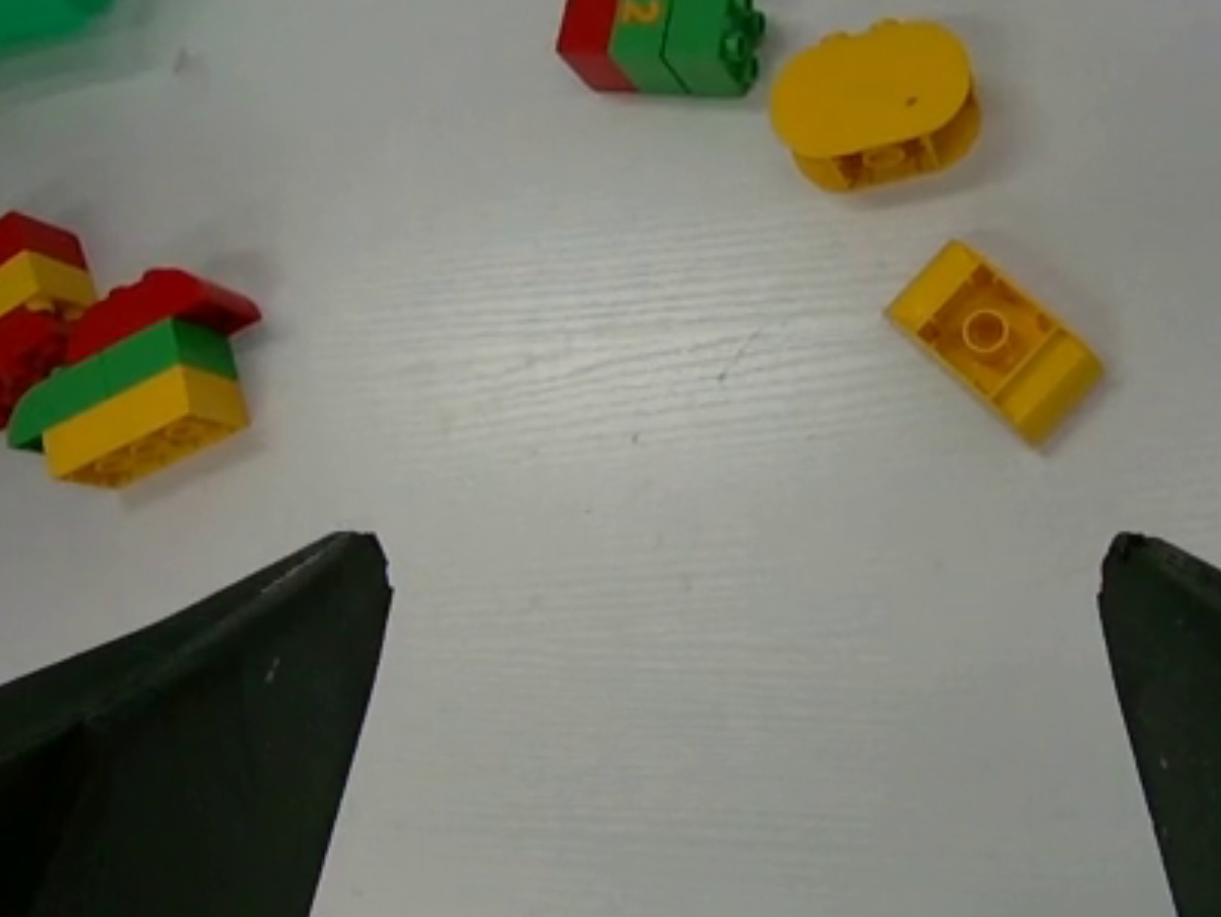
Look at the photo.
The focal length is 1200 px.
Question: The yellow brick at (41, 283) stays where it is. Does the yellow lego at (1000, 344) need to be moved left or right to reach it?
Answer: Left

Question: Quick one: the yellow lego at (1000, 344) narrower than 10 mm?
Answer: No

